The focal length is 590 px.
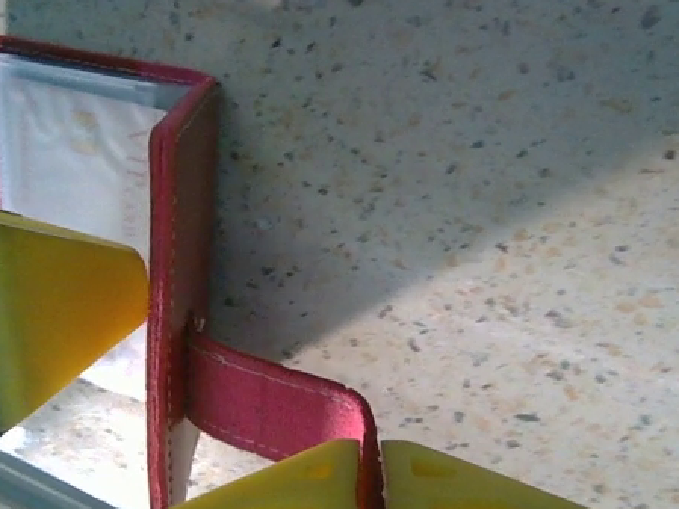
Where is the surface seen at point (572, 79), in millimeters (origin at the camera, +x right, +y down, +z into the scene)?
(49, -37, 122)

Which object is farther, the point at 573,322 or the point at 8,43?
the point at 8,43

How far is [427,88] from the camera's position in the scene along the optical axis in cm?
13.5

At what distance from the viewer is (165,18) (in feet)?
0.51

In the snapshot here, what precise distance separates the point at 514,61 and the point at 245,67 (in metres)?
0.07

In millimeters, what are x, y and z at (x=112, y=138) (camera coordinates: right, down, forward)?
(-60, -31, 159)

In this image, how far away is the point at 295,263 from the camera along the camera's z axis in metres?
0.16

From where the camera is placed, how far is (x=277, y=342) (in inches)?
6.83

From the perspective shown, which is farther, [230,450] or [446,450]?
[230,450]

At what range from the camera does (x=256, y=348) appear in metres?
0.18

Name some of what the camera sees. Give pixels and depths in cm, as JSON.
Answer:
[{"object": "speckled table", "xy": [558, 185], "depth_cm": 13.0}]

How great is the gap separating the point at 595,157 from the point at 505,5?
3.8 centimetres

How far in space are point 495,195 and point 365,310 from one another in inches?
1.84

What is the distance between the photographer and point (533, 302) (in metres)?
0.14

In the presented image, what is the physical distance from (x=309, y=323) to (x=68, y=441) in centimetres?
12.2

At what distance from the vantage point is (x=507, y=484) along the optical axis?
0.239 feet

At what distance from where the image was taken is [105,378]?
8.00 inches
